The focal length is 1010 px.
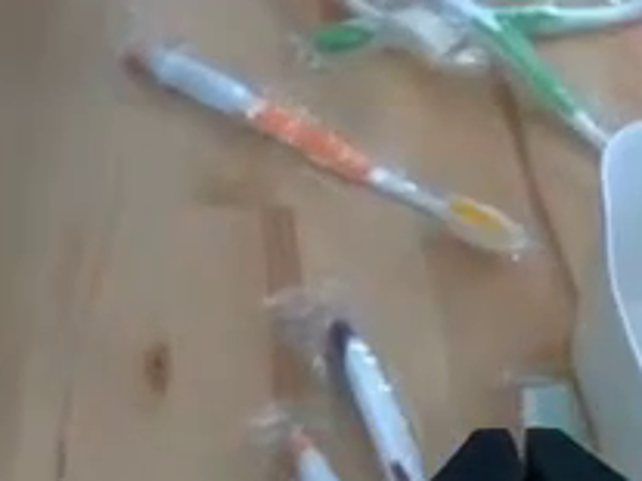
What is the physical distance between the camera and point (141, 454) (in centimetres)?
30.2

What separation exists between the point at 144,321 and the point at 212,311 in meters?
0.022

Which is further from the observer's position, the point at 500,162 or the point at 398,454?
the point at 500,162

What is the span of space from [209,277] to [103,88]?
10.8cm

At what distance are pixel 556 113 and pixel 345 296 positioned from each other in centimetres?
12.7

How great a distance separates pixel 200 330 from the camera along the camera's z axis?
1.090ft

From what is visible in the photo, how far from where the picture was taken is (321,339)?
33.0cm

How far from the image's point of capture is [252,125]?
0.398m

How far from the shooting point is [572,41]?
1.449 ft

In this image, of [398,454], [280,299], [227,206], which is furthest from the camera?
[227,206]

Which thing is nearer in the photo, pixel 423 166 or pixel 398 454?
pixel 398 454

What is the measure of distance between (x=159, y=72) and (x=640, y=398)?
24.0cm

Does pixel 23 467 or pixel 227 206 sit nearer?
pixel 23 467

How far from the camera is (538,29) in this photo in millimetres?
438

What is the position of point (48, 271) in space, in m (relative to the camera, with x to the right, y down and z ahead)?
(-0.089, 0.011, 0.349)

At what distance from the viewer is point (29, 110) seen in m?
0.404

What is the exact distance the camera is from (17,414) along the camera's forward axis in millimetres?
311

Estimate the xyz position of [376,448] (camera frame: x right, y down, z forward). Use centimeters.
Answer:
(1.7, 6.1, 29.5)

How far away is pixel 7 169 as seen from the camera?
38.1 cm

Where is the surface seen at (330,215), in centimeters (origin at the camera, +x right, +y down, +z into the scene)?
(0.5, -0.9, 36.8)

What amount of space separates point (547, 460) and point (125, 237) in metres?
0.282

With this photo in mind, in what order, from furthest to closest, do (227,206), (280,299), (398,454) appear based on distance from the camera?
(227,206) > (280,299) > (398,454)

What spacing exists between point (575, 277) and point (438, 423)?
0.080 metres
